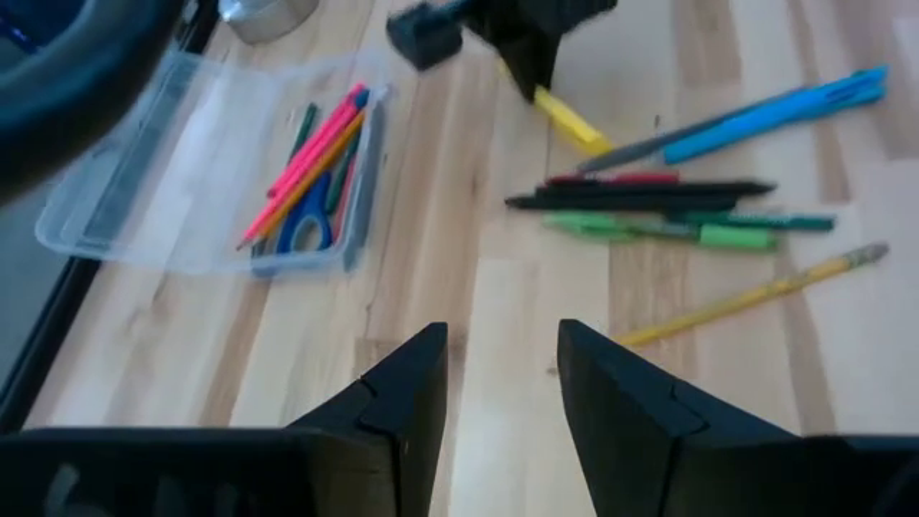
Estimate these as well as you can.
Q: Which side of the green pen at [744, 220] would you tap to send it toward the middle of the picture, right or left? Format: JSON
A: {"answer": "right"}
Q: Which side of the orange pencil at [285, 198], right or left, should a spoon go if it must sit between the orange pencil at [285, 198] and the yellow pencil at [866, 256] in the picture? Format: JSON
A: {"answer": "right"}
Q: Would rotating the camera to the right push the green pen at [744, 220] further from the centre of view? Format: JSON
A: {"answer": "no"}
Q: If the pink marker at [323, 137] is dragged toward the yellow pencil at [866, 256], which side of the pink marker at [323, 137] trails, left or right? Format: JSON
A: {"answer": "left"}
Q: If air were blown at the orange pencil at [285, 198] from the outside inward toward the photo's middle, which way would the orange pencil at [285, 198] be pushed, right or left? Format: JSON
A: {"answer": "right"}
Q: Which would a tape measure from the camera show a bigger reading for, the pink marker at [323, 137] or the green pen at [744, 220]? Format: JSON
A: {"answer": "the pink marker"}
